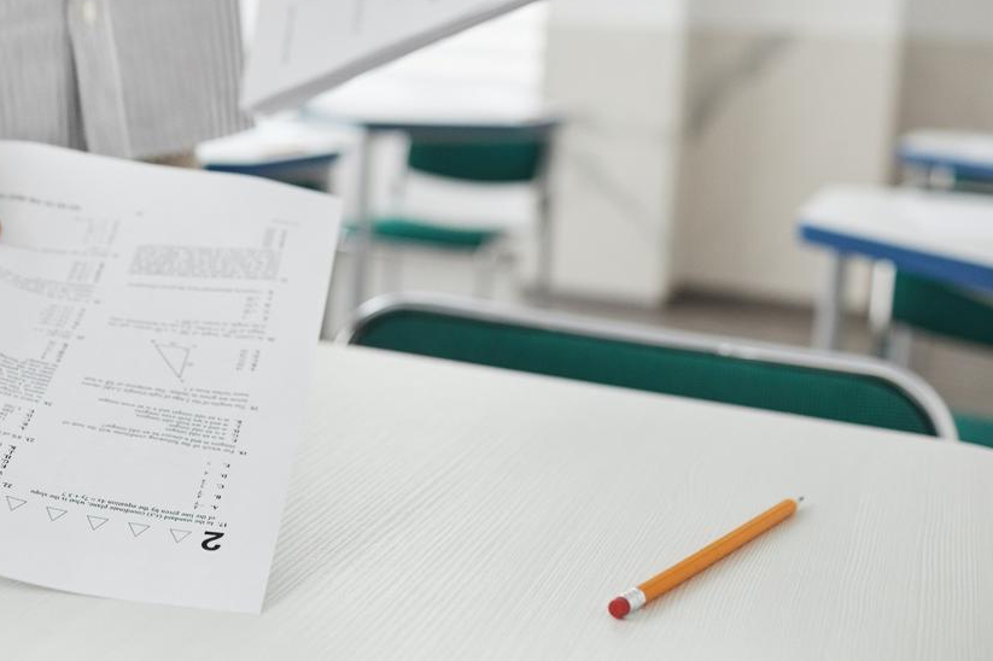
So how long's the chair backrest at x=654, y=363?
395 mm

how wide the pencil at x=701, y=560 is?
8 mm

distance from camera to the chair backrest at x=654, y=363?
1412 mm

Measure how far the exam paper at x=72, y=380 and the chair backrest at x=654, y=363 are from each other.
589 mm

